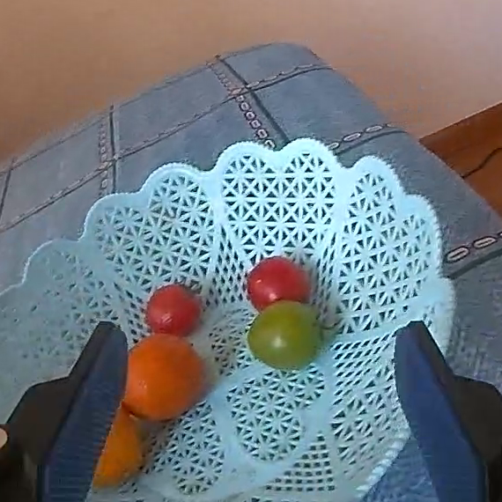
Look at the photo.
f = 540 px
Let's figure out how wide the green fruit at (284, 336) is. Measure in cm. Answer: 2.9
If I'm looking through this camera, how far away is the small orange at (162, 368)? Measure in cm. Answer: 20.8
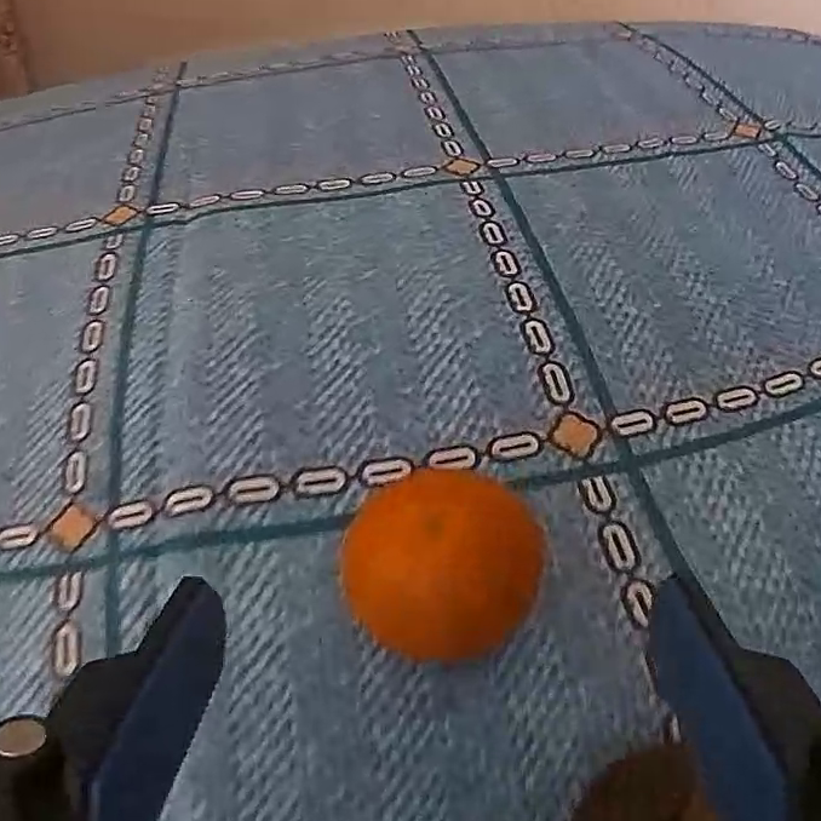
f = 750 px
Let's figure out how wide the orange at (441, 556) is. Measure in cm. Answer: 3.8
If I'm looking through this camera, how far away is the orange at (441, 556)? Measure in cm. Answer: 13.1
